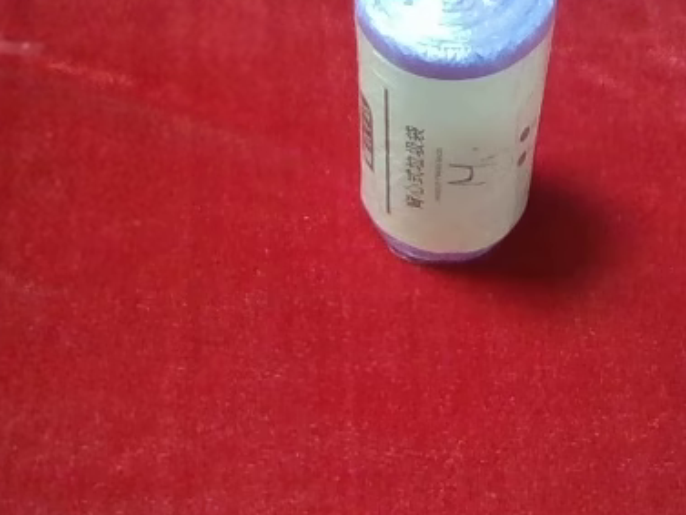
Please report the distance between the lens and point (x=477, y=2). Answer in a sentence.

The z-distance from the camera to point (x=477, y=2) is 13.9 inches.

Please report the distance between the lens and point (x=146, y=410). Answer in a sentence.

The z-distance from the camera to point (x=146, y=410) is 15.9 inches.

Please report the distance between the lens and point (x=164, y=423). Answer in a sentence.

The z-distance from the camera to point (x=164, y=423) is 15.8 inches.

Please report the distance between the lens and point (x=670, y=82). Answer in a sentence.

The z-distance from the camera to point (x=670, y=82) is 19.2 inches.

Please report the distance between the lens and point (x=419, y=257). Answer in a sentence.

The z-distance from the camera to point (x=419, y=257) is 17.0 inches.

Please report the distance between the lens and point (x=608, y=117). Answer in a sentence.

The z-distance from the camera to point (x=608, y=117) is 18.8 inches.

